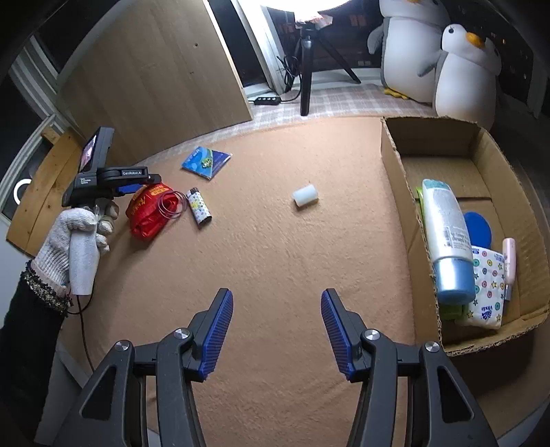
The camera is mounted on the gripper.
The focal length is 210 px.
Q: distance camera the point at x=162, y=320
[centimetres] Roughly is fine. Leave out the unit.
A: 25
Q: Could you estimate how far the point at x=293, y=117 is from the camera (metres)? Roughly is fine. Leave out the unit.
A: 0.36
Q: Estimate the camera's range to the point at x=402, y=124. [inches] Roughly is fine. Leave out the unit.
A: 8
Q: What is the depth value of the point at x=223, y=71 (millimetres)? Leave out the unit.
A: 307
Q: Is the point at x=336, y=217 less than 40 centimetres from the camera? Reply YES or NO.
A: YES
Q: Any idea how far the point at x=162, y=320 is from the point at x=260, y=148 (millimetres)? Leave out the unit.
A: 309
